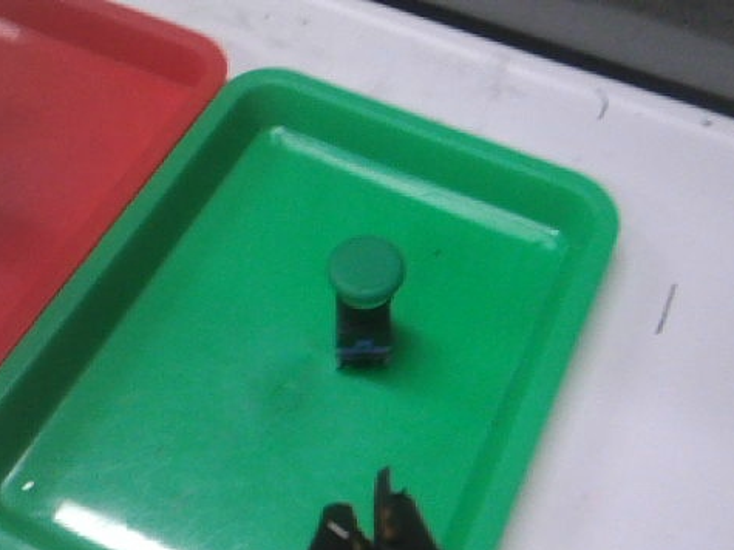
Operator: What distance separates the green button from the camera? Round it. Write numbers in words.
Robot: Thirty-six centimetres
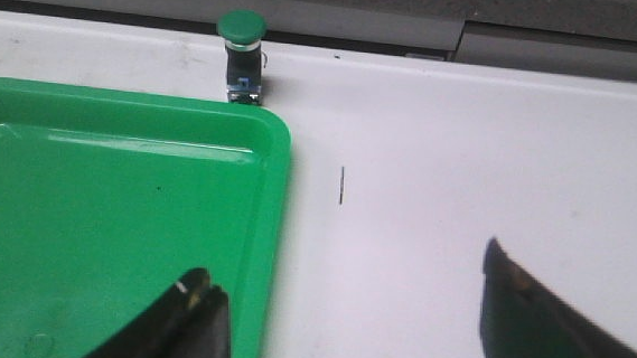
Operator: What distance separates the green button from the camera? Round it. Write numbers in words.
Robot: Forty-four centimetres
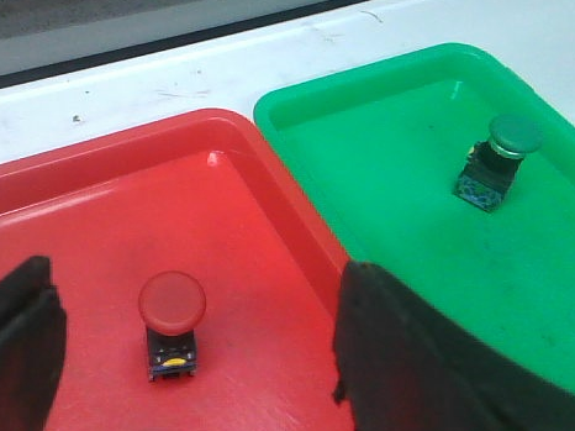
Operator: What distance separates the green button at column 516, row 133 from the camera? Round it. Write numbers in words.
Robot: Forty-nine centimetres
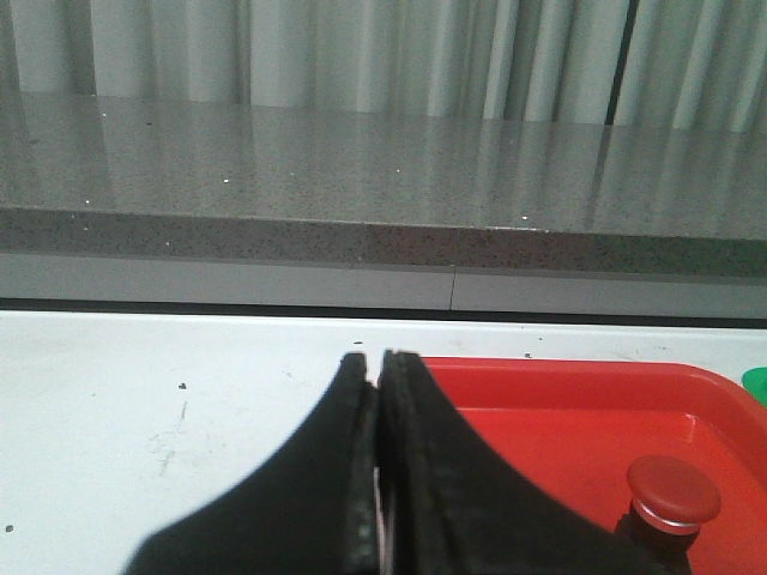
Operator: What distance separates the red button from the camera? Round it. Write numbers in words.
Robot: Twenty-six centimetres
